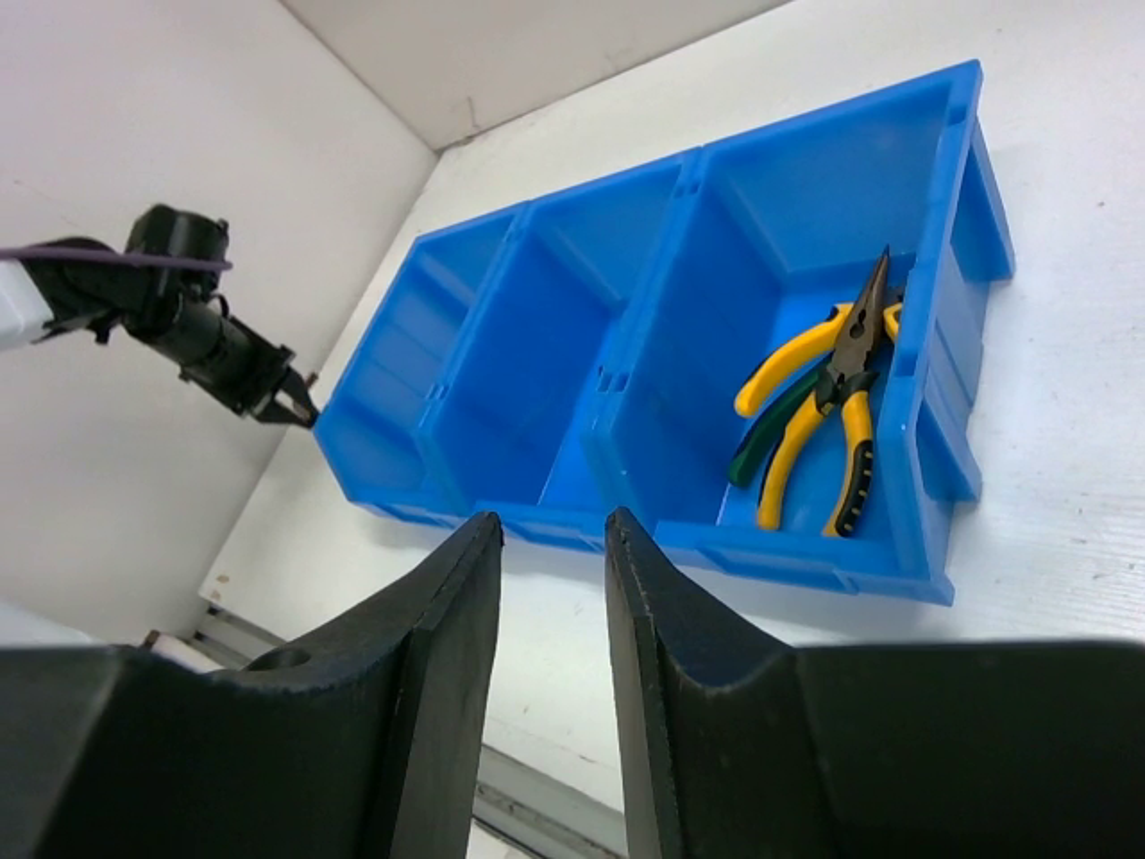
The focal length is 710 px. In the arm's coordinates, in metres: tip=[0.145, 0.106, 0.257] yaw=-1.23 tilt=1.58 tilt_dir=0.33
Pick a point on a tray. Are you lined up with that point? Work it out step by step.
Tray: at (805, 559)
Where the gripper would land if lowered straight down: (913, 776)
Offset right in the image: about -0.005 m
Offset up in the image: about 0.079 m
Image right, in the arm's axes = (cos(yaw), sin(yaw)) = (cos(-1.23), sin(-1.23)) = (0.334, -0.942)
Image up, in the arm's axes = (-sin(yaw), cos(yaw)) = (0.942, 0.334)
Move = offset right * image right + offset up * image up = -0.005 * (0.334, -0.942) + 0.079 * (0.942, 0.334) = (0.073, 0.031) m
Target = tip + move = (0.145, 0.106) + (0.073, 0.031) = (0.218, 0.137) m
Length of the move = sqrt(0.073^2 + 0.031^2) = 0.079 m
Lined up (within 0.02 m)? 0.079 >= 0.02, so no
